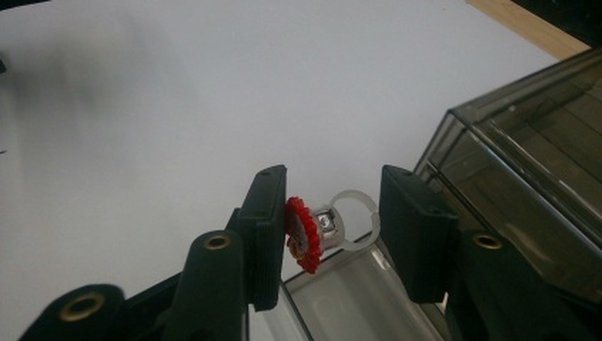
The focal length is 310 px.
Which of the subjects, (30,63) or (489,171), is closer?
(489,171)

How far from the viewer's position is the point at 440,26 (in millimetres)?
346

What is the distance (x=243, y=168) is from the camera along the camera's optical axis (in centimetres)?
22.9

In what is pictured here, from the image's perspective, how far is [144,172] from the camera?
22.4cm

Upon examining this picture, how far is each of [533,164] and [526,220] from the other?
0.022 metres

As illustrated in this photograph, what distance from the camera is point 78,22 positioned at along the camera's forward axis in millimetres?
324

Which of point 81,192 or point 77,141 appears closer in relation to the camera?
point 81,192

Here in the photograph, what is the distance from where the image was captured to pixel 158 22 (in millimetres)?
330

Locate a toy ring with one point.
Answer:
[313,229]

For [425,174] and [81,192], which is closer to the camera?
[425,174]

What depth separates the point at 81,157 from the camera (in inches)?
9.04

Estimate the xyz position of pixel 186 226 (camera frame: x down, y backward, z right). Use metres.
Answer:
(0.037, -0.202, -0.075)

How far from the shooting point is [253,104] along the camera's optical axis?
0.266 meters

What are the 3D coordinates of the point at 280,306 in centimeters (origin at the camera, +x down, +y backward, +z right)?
(7.8, -17.8, -1.2)

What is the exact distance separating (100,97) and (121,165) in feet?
0.268

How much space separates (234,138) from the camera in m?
0.245

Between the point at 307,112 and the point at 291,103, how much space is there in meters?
0.018

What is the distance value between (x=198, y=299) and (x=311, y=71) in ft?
0.889
